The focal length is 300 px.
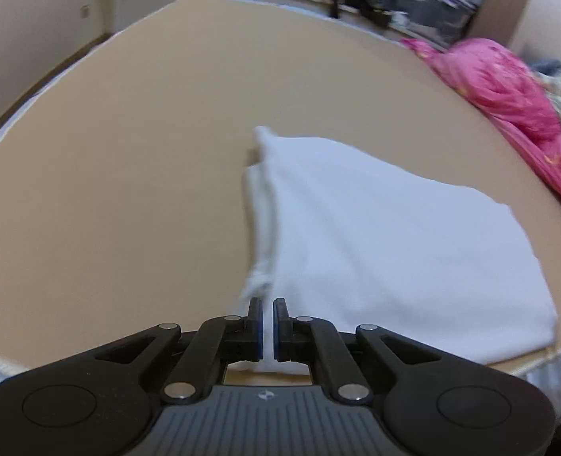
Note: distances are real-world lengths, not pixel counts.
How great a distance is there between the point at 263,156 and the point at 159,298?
0.617ft

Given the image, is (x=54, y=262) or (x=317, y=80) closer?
(x=54, y=262)

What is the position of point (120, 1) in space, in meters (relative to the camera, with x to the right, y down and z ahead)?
(-0.946, -1.376, 1.192)

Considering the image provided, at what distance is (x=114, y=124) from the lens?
12.81 inches

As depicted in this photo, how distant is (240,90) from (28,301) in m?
0.421

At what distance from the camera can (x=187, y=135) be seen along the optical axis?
13.41 inches

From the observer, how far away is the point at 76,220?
230mm

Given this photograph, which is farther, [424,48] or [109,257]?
[424,48]

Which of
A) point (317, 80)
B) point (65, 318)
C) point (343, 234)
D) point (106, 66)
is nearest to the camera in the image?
point (65, 318)

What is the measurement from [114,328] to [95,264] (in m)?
0.060

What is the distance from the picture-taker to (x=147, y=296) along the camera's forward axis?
0.208 metres

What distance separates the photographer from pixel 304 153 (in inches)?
13.46

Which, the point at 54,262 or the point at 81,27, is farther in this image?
the point at 81,27

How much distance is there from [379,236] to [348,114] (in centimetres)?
30.1

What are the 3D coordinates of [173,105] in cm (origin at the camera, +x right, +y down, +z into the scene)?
(-15.1, -17.6, 37.8)

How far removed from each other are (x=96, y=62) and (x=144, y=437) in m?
0.638

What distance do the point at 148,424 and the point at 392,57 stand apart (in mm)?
1214

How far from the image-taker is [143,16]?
1.409 meters

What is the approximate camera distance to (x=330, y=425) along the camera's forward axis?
0.050m

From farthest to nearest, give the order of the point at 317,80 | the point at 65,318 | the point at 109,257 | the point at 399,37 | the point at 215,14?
the point at 399,37
the point at 215,14
the point at 317,80
the point at 109,257
the point at 65,318

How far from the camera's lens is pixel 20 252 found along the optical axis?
191 millimetres

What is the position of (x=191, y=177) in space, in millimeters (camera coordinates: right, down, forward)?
(-93, -53, 298)

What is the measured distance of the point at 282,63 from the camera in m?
0.571
